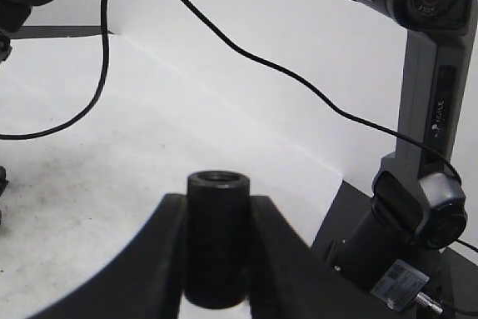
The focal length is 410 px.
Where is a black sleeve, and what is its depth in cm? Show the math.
Position in the image: (219, 236)
Edge pixels: (216, 309), (220, 171)
Size in pixels = √((220 − 216)² + (309 − 171)²) = 138 px
Real size ≈ 3.5 cm
Distance = focal length × real size ÷ size in pixels = 410 × 3.5 ÷ 138 = 10.4 cm
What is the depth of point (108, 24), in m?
0.949
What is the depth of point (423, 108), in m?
0.400
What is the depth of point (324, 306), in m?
0.066
